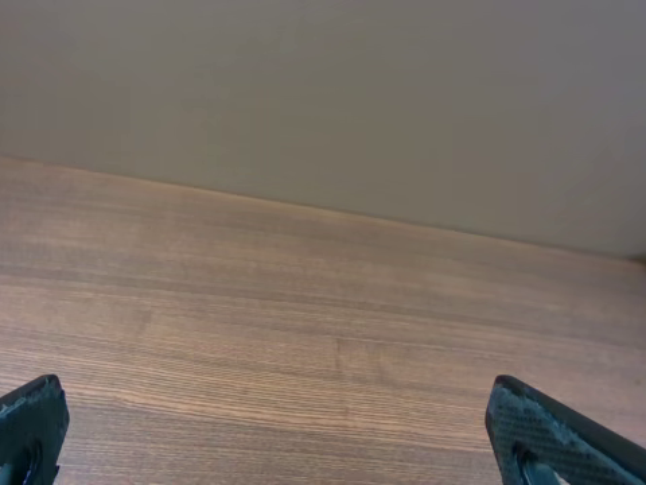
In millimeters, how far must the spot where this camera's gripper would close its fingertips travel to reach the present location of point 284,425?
224

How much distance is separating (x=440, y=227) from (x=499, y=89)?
204 mm

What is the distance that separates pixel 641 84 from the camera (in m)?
0.584

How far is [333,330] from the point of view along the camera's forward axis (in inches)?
15.84

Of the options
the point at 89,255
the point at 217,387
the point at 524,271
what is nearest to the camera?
the point at 217,387

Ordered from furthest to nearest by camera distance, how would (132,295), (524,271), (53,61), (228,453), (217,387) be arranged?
(524,271)
(53,61)
(132,295)
(217,387)
(228,453)

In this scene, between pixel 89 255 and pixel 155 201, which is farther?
pixel 155 201

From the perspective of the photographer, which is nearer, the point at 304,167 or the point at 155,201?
the point at 155,201

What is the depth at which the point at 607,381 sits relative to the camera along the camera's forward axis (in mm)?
437

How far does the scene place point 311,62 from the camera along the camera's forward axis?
53.0 centimetres

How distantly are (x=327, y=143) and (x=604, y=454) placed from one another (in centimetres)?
54.6

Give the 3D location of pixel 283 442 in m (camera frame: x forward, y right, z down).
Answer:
(0.286, -0.027, 0.132)

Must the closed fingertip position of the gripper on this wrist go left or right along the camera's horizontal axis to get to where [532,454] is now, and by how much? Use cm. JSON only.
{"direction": "right", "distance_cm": 4.9}

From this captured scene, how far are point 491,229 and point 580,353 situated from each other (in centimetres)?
25.5

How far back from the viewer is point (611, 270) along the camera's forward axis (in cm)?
68.6

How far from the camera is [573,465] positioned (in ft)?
0.238

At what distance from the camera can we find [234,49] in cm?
51.3

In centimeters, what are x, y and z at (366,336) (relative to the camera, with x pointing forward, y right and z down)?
(40.7, 3.9, 8.6)

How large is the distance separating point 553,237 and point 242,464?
0.610 metres

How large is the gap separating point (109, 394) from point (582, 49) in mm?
626

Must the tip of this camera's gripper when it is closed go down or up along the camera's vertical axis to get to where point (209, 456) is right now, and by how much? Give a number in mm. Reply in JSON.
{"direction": "down", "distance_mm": 98}

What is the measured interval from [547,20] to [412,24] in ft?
0.515

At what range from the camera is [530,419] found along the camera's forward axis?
83 millimetres

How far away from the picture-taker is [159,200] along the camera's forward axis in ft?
1.791

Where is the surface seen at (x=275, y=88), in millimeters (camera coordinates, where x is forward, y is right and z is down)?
(542, -61, -192)

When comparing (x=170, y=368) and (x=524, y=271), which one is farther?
(x=524, y=271)

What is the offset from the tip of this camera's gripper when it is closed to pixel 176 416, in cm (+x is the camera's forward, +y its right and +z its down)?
(18.6, -8.7, 8.2)
